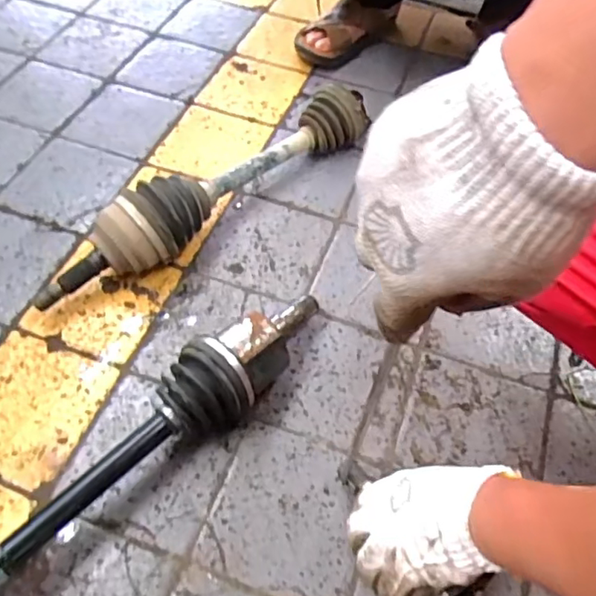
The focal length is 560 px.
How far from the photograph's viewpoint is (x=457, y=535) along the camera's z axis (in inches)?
16.43

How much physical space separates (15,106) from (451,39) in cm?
78.4

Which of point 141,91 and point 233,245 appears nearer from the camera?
point 233,245

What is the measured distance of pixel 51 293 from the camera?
0.652m

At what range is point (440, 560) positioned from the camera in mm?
419

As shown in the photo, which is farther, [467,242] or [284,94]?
[284,94]

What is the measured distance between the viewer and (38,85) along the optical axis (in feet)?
3.066

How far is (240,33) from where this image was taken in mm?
1035

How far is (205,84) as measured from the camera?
37.53 inches

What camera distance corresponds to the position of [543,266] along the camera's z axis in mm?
221

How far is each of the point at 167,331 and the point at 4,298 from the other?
0.695 feet

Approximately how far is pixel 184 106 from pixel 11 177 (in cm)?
28.6

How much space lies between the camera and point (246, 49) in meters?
1.005

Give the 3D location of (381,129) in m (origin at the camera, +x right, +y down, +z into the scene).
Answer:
(0.037, -0.075, 0.248)

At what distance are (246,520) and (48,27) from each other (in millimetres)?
985

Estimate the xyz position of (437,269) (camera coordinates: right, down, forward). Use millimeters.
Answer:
(57, -12, 226)

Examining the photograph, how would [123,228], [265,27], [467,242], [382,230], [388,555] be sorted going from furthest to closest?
[265,27]
[123,228]
[388,555]
[382,230]
[467,242]

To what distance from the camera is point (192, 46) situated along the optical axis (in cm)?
100.1

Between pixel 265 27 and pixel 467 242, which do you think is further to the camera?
pixel 265 27

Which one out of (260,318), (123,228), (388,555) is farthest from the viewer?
(123,228)

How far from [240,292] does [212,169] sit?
0.768 ft

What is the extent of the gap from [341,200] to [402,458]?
368mm

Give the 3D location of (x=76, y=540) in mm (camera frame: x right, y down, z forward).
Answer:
(-210, 229, 535)
